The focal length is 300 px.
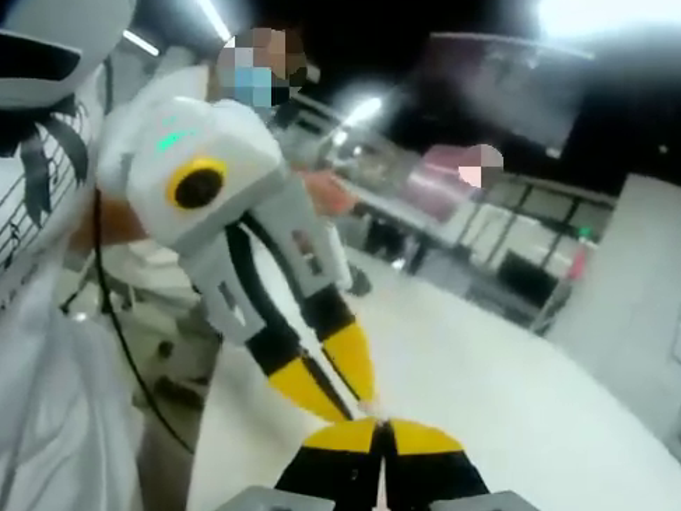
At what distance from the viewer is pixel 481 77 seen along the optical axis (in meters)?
0.651

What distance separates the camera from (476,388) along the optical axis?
1.015 feet

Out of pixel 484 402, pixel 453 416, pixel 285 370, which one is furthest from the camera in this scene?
pixel 484 402

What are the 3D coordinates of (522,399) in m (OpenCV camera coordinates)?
(0.261, 0.207, 0.331)

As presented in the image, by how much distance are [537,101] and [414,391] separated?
0.706m

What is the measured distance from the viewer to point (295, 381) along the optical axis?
138 mm

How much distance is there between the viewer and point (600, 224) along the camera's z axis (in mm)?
2736

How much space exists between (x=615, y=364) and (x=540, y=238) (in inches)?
91.98

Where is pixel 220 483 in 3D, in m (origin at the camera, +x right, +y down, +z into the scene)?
(-0.059, 0.101, 0.096)

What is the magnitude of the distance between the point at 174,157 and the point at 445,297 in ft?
2.438

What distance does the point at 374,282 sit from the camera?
0.532m

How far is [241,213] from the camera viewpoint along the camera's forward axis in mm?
134

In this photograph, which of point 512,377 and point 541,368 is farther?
point 541,368

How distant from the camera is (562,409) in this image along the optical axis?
0.353 metres

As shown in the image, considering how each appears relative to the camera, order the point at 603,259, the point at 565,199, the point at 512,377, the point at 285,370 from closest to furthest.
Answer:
the point at 285,370 < the point at 512,377 < the point at 603,259 < the point at 565,199

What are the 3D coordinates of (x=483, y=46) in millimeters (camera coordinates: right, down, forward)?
(400, -649, 650)

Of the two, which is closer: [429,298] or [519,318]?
[429,298]

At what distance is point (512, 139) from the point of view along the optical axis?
0.584m

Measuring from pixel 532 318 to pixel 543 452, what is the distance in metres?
3.001

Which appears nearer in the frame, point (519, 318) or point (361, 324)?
point (361, 324)

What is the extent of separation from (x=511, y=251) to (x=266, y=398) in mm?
4684

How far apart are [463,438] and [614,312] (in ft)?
10.172

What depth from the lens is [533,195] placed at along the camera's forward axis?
3946 millimetres
